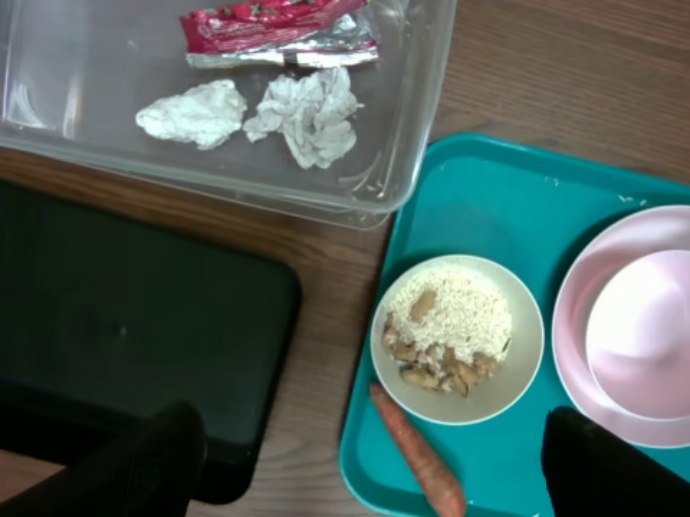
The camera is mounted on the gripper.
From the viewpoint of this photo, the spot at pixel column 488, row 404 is 328 millimetres away.
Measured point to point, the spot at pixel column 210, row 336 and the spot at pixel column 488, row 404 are 216 millimetres apart.
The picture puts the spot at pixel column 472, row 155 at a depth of 350 millimetres.
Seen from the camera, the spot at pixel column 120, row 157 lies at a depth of 360 millimetres.
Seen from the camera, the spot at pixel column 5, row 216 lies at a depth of 372 millimetres.
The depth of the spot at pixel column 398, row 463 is 373 millimetres.
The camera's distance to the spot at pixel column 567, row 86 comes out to 346 millimetres.
